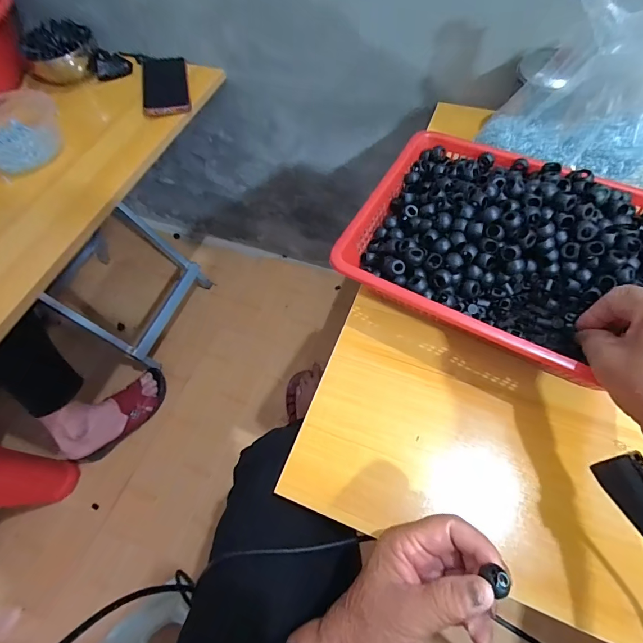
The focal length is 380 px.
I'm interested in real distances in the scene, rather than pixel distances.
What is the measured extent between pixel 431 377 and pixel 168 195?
96.5 centimetres

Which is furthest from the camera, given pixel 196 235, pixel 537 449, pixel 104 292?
pixel 196 235

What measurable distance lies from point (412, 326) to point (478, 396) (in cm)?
9.4

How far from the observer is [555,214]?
335 mm

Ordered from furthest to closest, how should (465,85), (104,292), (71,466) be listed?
(104,292) > (71,466) > (465,85)

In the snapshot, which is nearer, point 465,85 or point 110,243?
point 465,85

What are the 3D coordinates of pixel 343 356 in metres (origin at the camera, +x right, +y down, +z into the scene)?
(0.022, 0.035, 0.381)

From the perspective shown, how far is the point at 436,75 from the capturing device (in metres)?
0.564

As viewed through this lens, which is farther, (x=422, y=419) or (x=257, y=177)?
(x=257, y=177)

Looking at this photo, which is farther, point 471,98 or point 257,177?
point 257,177

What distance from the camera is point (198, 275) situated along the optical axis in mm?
1025

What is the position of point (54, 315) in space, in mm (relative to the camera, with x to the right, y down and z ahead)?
(-694, -15, 983)

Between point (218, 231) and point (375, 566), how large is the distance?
1.064 meters

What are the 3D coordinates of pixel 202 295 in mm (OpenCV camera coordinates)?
(-332, -73, 1053)

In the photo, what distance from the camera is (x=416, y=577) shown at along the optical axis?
10.01 inches

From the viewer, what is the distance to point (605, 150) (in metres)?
0.406

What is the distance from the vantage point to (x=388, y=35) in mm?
545

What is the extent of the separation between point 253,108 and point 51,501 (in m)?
0.868

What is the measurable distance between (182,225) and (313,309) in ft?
1.658

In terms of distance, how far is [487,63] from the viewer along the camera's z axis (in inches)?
20.80

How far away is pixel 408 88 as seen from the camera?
590 millimetres

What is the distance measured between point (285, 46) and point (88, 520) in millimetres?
933

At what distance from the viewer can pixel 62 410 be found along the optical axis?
2.347ft
